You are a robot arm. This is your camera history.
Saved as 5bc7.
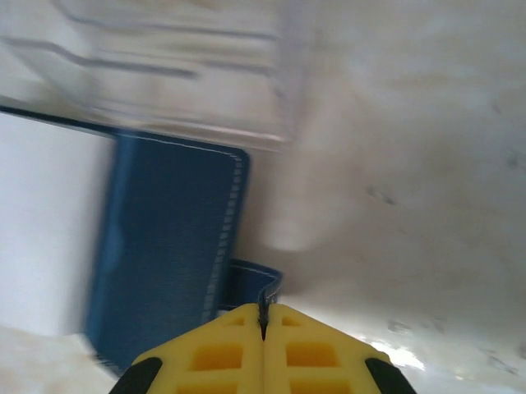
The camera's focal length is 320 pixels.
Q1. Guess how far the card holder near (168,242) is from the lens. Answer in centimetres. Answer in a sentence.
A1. The scene depth at the card holder near (168,242) is 13.3 cm.

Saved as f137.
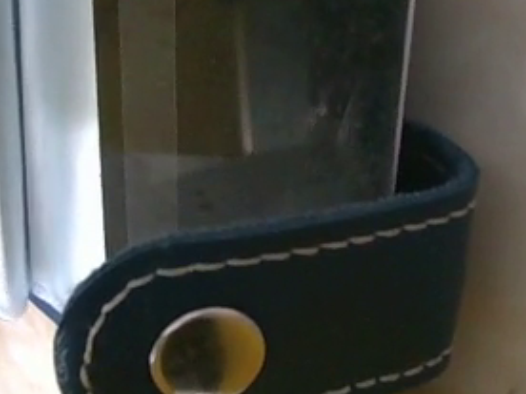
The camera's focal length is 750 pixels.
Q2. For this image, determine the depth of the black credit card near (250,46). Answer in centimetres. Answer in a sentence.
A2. The black credit card near (250,46) has a depth from the camera of 8.2 cm.

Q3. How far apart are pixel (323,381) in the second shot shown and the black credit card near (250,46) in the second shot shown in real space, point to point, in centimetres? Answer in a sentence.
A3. A straight line from pixel (323,381) in the second shot shown to the black credit card near (250,46) in the second shot shown would be 3.6 cm long.

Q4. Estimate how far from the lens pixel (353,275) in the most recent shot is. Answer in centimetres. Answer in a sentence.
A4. The scene depth at pixel (353,275) in the most recent shot is 6.8 cm.

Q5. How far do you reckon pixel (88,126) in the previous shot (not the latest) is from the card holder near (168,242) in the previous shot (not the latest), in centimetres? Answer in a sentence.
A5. Pixel (88,126) in the previous shot (not the latest) and the card holder near (168,242) in the previous shot (not the latest) are 7.6 cm apart.

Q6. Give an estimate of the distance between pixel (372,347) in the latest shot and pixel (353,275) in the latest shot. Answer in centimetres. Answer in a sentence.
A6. Between pixel (372,347) in the latest shot and pixel (353,275) in the latest shot, the distance is 0.9 cm.

